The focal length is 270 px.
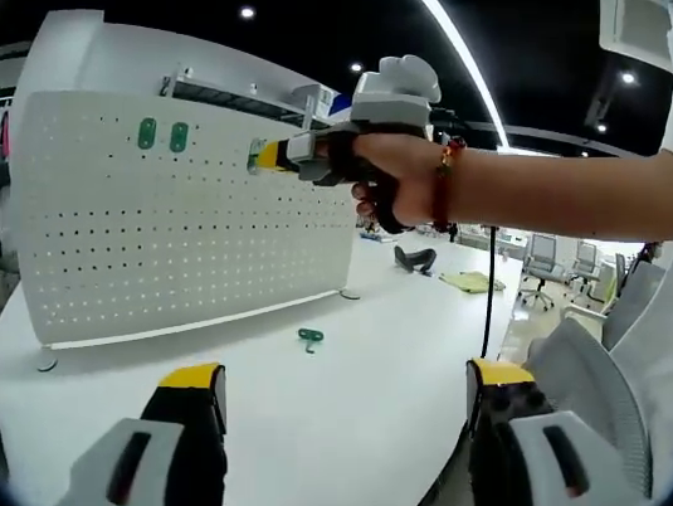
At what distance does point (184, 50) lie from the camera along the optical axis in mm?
1809

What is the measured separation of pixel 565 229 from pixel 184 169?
445 mm

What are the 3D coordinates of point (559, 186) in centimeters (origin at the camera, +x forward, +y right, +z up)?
(12.0, 14.0, 4.0)

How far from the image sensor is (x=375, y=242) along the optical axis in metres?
1.454

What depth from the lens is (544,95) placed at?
2507mm

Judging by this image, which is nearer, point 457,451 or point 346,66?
point 457,451

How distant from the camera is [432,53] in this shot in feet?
8.437

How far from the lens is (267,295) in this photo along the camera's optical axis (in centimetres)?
52.0

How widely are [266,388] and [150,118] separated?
1.322 feet

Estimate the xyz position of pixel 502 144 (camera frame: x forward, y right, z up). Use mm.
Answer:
(4643, 3643, 2351)

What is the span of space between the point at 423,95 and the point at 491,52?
350.8 centimetres

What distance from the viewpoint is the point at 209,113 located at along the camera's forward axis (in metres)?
0.333

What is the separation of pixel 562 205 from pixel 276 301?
0.519 meters

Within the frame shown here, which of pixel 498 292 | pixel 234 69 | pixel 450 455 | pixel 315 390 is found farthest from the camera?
pixel 234 69

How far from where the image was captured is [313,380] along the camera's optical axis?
1.138 ft

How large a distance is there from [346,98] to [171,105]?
13.766 feet

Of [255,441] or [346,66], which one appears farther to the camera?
[346,66]

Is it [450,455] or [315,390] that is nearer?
[450,455]

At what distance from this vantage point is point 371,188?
0.226 metres

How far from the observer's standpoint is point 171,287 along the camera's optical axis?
365mm

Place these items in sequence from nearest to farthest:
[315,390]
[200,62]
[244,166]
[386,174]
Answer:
[386,174] → [315,390] → [244,166] → [200,62]

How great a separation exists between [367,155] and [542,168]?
0.433ft

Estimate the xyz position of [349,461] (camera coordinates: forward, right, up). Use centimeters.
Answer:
(21.7, 1.2, -22.0)
